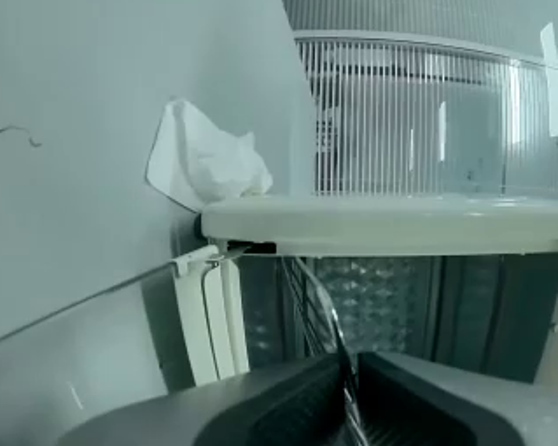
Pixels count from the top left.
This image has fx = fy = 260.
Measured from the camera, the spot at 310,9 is 32.0 inches away.
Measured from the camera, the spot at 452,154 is 30.5 inches away.
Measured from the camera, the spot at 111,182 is 4.1 inches away.
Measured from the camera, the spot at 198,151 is 6.0 inches away.
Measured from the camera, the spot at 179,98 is 5.7 inches away.
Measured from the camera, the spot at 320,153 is 35.0 inches away.
